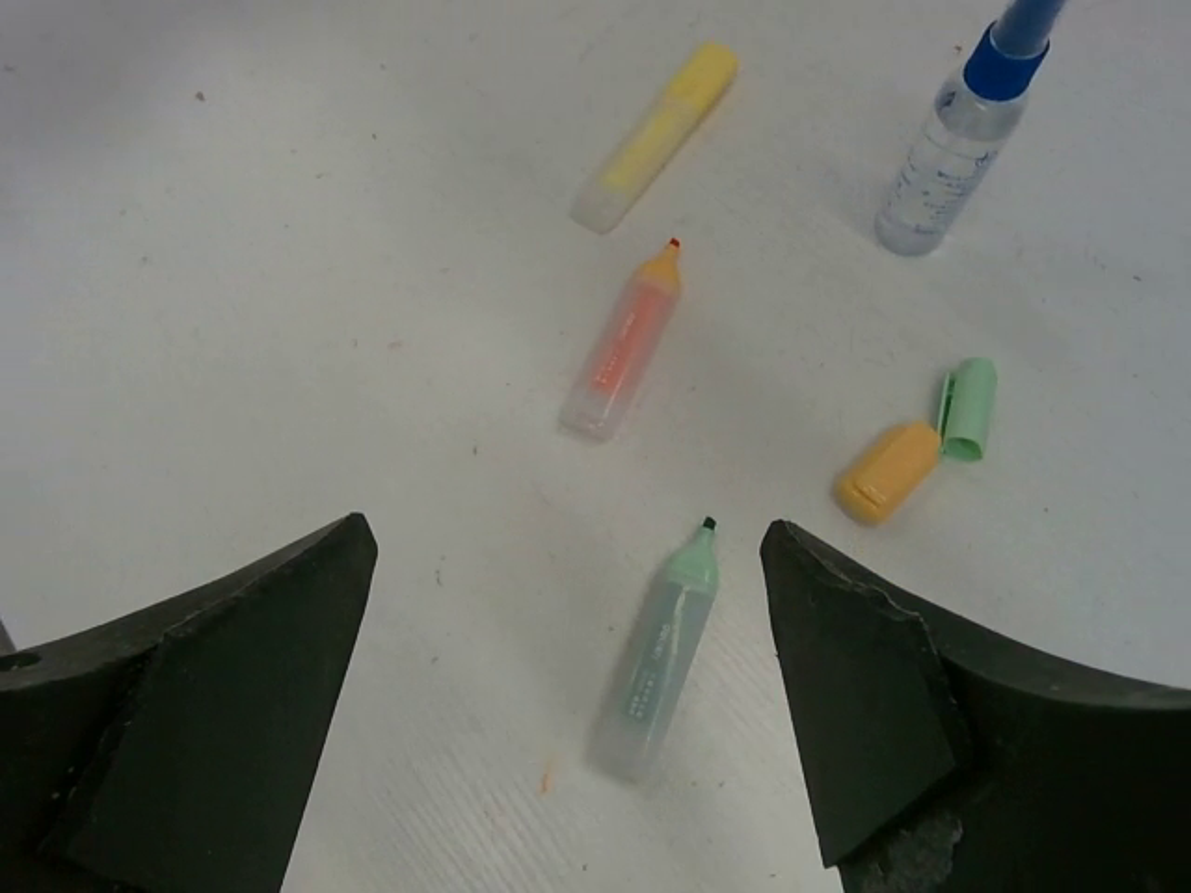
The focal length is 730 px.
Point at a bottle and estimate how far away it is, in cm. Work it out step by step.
Location: (955, 131)
Edge pixels: (935, 99), (1004, 142)
Span in pixels = √((1004 - 935)² + (142 - 99)²) = 81 px
Real span ≈ 3.1 cm
Distance from the camera = focal length · real span / span in pixels = 730 · 3.1 / 81 = 27.9 cm
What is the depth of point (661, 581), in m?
0.291
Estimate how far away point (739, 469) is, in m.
0.311
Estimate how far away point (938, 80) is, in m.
0.374
